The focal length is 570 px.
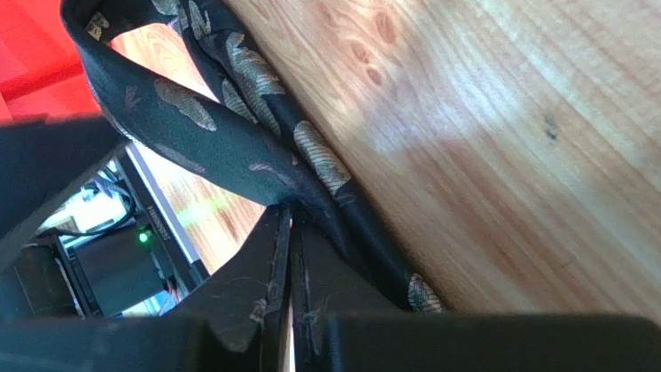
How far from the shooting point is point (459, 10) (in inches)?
3.11

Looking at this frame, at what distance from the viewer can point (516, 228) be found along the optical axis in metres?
0.089

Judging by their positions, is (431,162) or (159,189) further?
(159,189)

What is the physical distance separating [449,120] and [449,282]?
3.7cm

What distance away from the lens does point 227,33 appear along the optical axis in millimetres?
144

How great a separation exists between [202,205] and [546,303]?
227mm

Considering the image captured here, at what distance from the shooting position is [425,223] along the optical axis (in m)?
0.112

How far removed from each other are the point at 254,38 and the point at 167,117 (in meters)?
0.030

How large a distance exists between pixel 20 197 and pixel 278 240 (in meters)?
0.092

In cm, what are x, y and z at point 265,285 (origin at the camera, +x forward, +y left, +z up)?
(9.1, 1.0, -1.6)

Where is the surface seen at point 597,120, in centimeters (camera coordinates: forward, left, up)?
(6.8, -3.1, 0.8)

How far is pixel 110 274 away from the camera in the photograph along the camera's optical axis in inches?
16.55

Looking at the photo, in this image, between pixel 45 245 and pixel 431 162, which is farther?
pixel 45 245

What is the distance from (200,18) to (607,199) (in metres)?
0.115

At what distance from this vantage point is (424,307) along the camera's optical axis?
11.7 centimetres

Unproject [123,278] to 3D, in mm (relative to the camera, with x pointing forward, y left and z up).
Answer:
(423, 155, -69)

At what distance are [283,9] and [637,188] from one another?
8.2 centimetres

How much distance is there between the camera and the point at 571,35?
66 millimetres

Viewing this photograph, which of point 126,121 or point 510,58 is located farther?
point 126,121

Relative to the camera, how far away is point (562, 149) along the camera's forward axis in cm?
7.5

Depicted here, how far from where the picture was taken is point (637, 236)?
0.232ft

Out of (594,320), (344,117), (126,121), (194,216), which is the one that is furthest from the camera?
(194,216)

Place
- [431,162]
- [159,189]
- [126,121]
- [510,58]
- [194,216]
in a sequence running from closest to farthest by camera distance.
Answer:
[510,58]
[431,162]
[126,121]
[194,216]
[159,189]
